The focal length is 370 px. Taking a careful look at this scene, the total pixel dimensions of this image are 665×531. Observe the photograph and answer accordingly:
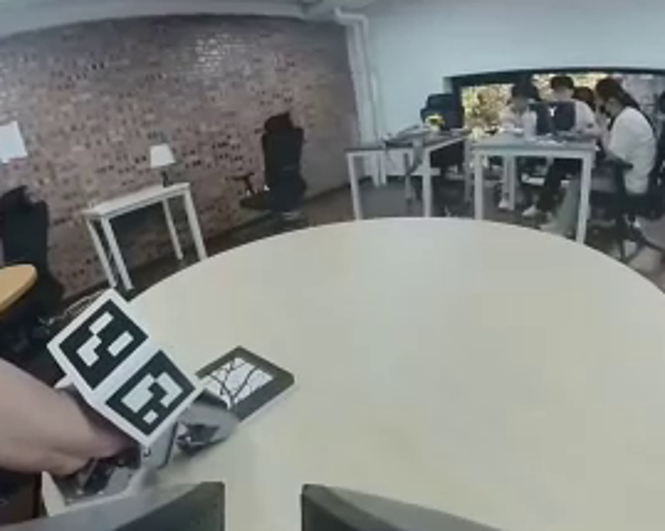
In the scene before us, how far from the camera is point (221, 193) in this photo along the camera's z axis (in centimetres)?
348.1

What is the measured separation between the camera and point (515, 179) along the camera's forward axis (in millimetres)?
3168

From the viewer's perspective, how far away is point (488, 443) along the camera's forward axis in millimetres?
299

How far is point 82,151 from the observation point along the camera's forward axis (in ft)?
8.02

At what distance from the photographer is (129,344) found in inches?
8.67

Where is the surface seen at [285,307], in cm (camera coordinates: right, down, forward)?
(-7.4, 6.6, 58.9)

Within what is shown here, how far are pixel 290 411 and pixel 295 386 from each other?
4.0cm

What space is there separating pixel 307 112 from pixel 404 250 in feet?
12.69

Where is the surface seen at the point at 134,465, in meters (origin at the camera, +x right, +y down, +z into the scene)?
(-0.148, 0.151, 0.234)

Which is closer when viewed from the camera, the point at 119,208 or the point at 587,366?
the point at 587,366

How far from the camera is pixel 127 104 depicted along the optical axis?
104.74 inches

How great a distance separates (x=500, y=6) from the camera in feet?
10.67

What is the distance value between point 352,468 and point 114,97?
3235mm

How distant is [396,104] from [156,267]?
10.903 feet

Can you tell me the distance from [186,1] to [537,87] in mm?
3296

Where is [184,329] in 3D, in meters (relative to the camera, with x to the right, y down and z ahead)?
(-0.234, 0.099, 0.554)

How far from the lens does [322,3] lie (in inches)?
149.74

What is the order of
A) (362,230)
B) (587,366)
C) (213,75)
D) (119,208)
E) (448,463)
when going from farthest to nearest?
(213,75) > (119,208) > (362,230) > (587,366) > (448,463)

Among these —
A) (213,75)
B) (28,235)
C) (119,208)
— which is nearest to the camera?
(28,235)

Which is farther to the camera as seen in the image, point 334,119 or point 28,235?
point 334,119

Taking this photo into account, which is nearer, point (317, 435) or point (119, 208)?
point (317, 435)

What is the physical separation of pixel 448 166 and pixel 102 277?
11.088 feet

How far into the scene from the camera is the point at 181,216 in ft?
10.44
